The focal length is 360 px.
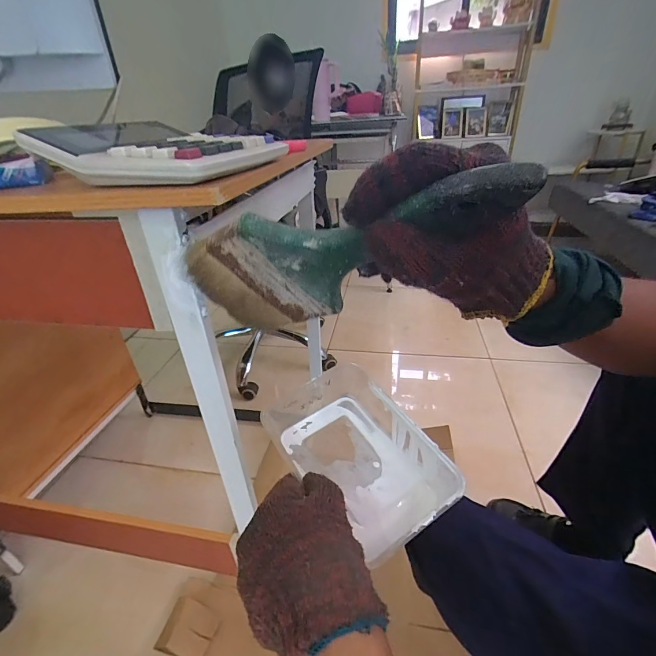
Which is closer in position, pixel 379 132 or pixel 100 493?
pixel 100 493

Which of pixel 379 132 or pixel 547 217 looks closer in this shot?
pixel 379 132

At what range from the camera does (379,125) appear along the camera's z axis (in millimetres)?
1507

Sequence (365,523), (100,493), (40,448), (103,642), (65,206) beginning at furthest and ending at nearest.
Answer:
(100,493) → (40,448) → (103,642) → (365,523) → (65,206)

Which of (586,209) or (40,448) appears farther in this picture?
(586,209)

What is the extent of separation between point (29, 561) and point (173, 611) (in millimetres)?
371

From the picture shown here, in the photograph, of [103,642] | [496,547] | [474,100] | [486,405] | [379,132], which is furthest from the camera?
[474,100]

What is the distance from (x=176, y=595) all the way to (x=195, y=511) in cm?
18.0

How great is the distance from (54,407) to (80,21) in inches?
31.08

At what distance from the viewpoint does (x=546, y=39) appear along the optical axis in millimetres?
2047

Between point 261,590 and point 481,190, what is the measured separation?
0.25 metres

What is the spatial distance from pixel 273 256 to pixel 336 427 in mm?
228

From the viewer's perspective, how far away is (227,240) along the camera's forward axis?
0.746 ft

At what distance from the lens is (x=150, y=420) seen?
1.10 meters

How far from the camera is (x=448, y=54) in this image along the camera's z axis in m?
1.87

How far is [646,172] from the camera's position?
186.8cm

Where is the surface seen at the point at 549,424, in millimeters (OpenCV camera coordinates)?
(608, 265, 986)

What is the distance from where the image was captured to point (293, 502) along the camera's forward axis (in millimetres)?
249

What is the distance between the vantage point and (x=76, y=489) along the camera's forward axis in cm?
90.5

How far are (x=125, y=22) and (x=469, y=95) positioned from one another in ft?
5.83

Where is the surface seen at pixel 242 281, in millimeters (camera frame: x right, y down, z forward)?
(-62, -34, 260)

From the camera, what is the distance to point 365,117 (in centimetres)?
152.8

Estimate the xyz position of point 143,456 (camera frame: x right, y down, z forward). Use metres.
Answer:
(-0.515, 0.359, 1.000)
